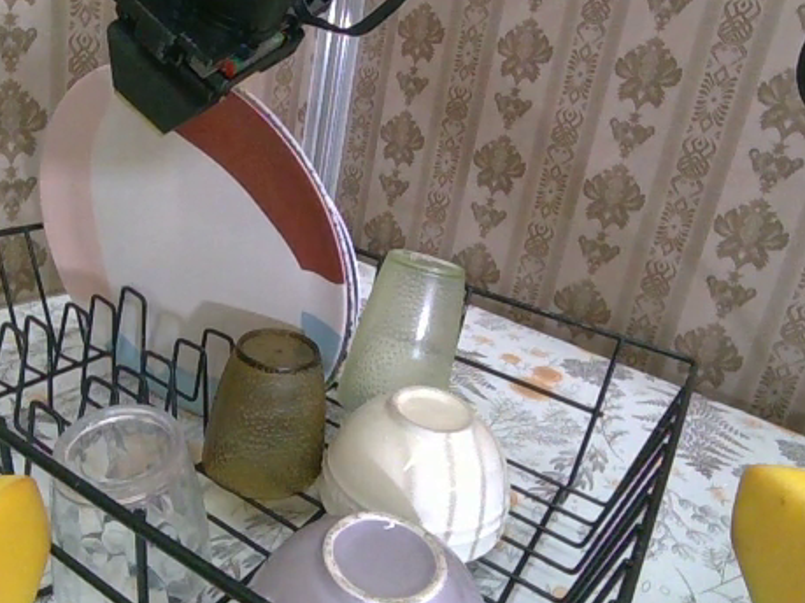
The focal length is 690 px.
### What's the z-distance of the cream bowl at <414, 456> from the camera?
36.4 cm.

### Check which of the lilac bowl at <372, 582> and the amber cup at <263, 447> is farther from the camera.
The amber cup.

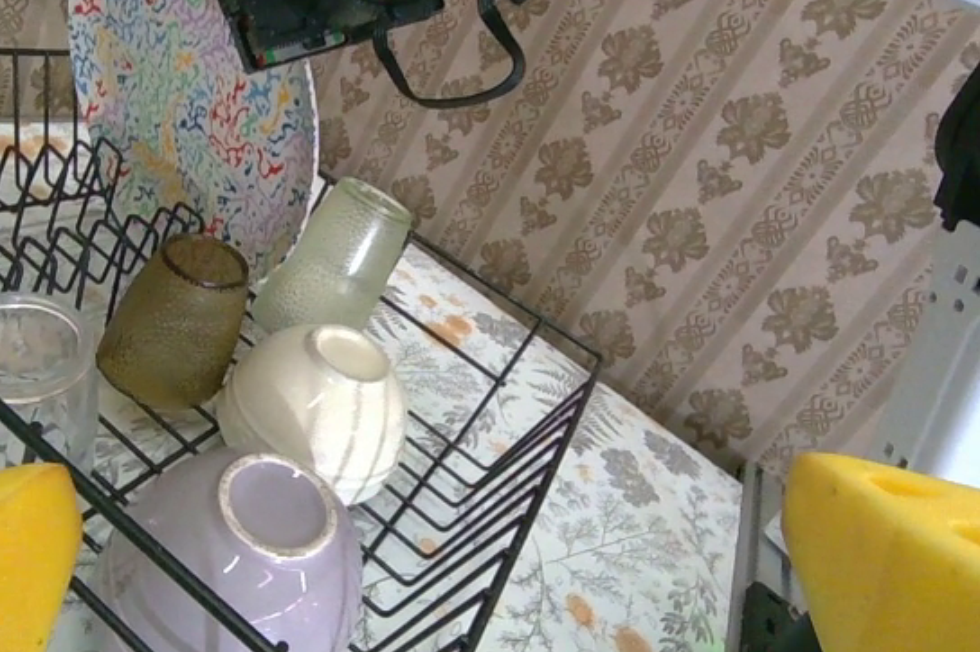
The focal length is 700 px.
### What's the z-distance of the amber cup at <164, 352> from the camera?
37.2 cm.

### Check which of the plate at <213, 137> and the lilac bowl at <256, 525> is farther from the camera.
The plate.

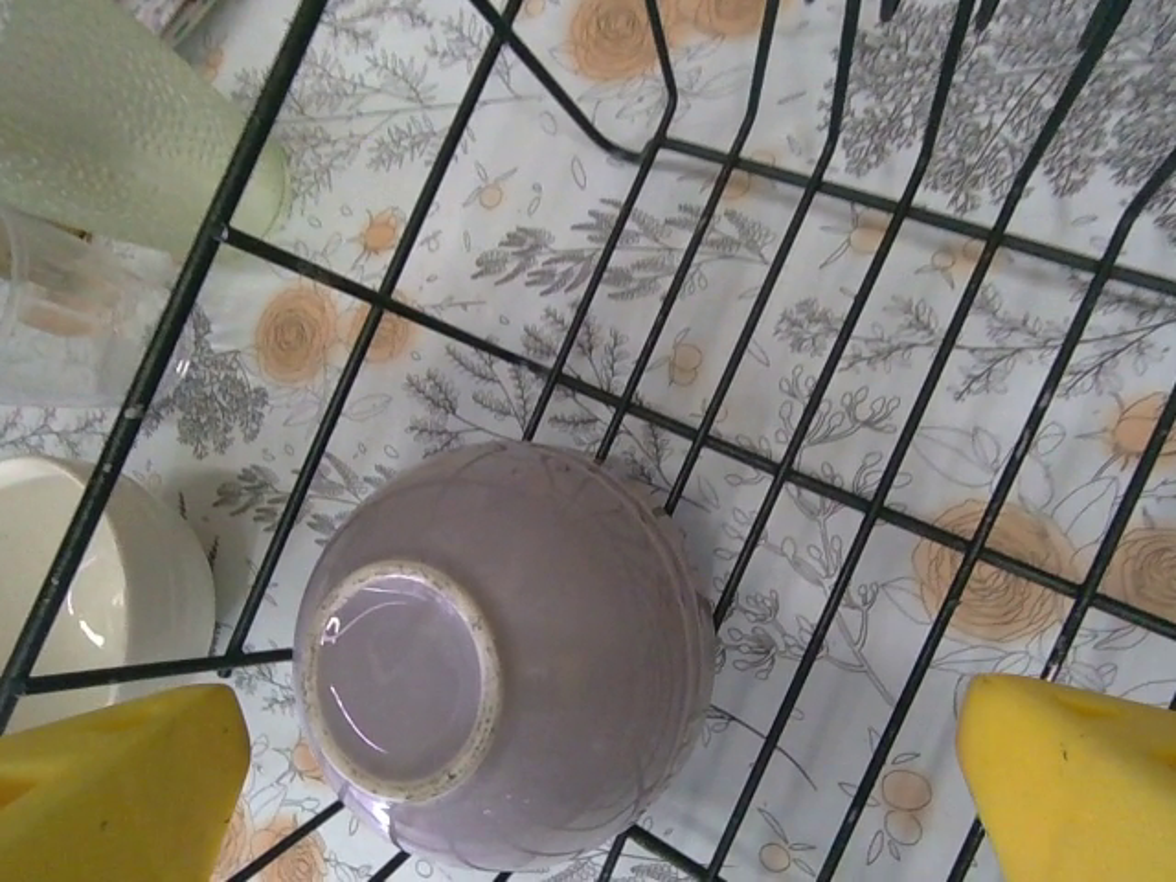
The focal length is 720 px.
### What's the z-distance of the lilac bowl at <504, 642> from the camera?
14.8 cm.

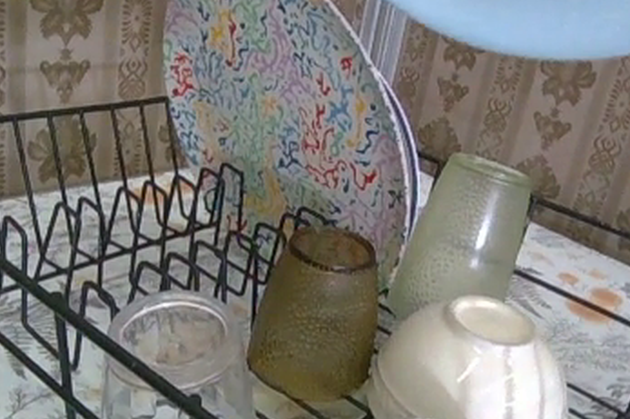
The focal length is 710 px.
### What's the z-distance of the amber cup at <313, 332> from the camera?
37.9 cm.

